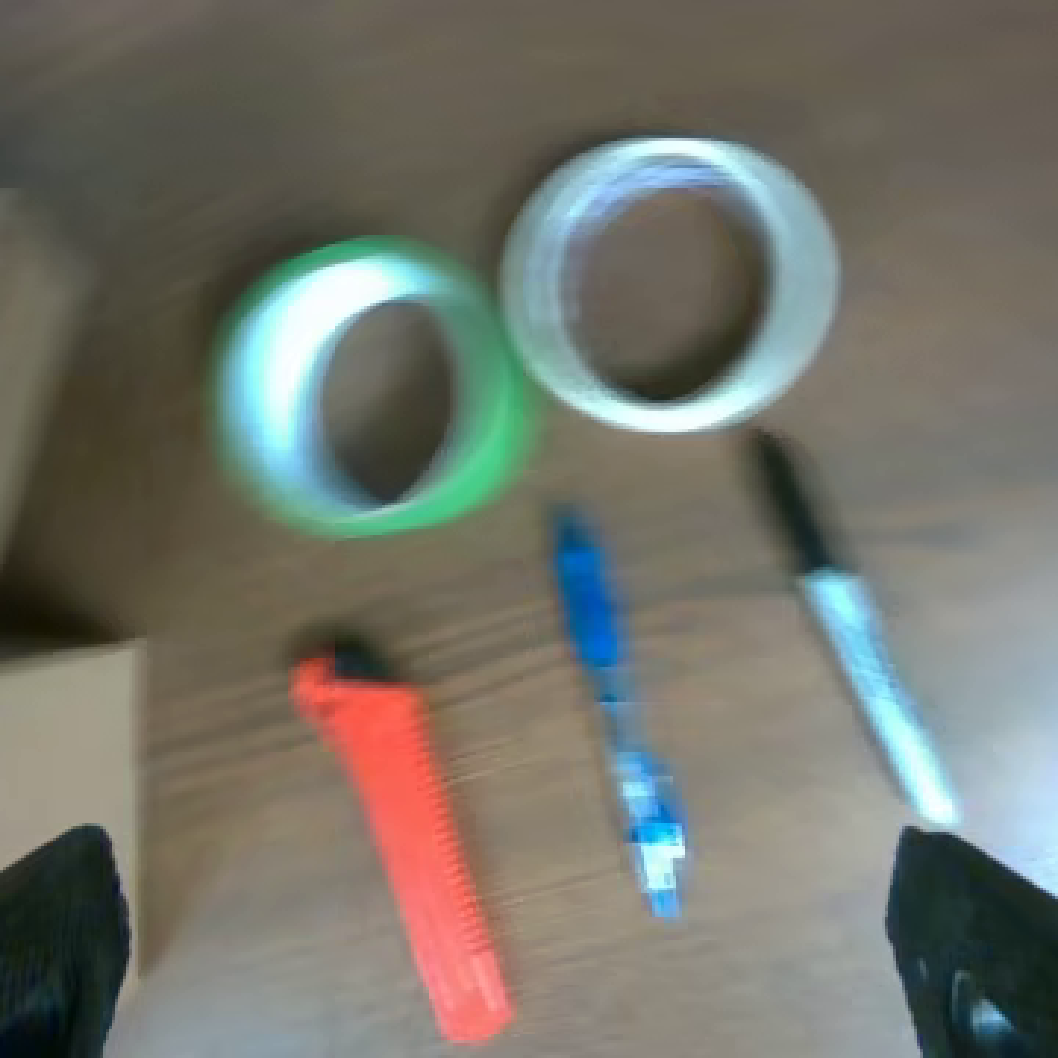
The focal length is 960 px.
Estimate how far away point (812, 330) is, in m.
0.31
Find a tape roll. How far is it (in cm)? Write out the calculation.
Location: (624, 171)
Opposite edges: (670, 139), (670, 430)
Apparent span = 430 - 139 = 291 px
Actual span ≈ 9.1 cm
Depth = focal length * actual span / apparent span = 960 * 9.1 / 291 = 30.0 cm
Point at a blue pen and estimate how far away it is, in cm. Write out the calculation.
Location: (645, 780)
Opposite edges: (567, 508), (678, 916)
Apparent span = sqrt((678 - 567)^2 + (916 - 508)^2) = 423 px
Actual span ≈ 14.5 cm
Depth = focal length * actual span / apparent span = 960 * 14.5 / 423 = 32.9 cm
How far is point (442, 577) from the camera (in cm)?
34.0
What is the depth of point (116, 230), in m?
0.36
